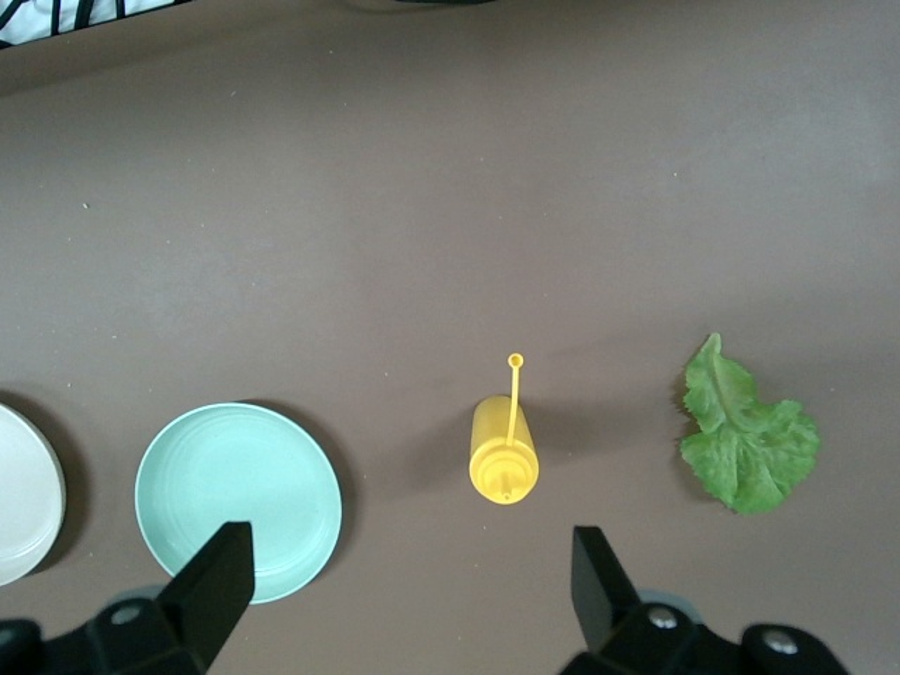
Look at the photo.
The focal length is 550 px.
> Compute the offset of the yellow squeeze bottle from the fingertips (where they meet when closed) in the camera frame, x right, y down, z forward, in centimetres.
(4.5, 2.0, 20.4)
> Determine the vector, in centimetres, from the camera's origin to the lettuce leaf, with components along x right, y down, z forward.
(27.6, 10.1, 49.5)
